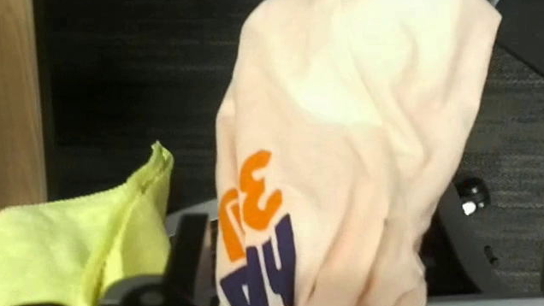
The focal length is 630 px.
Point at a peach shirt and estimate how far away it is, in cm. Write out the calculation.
Location: (343, 97)
Endpoints: (215, 137), (454, 173)
Size in pixels = sqrt((454 - 215)^2 + (173 - 137)^2) = 242 px
Real size ≈ 12.7 cm
Distance = focal length * real size / size in pixels = 630 * 12.7 / 242 = 33.1 cm
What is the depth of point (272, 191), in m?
0.284
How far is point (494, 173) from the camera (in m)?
1.367
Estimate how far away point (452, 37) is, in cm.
33.4
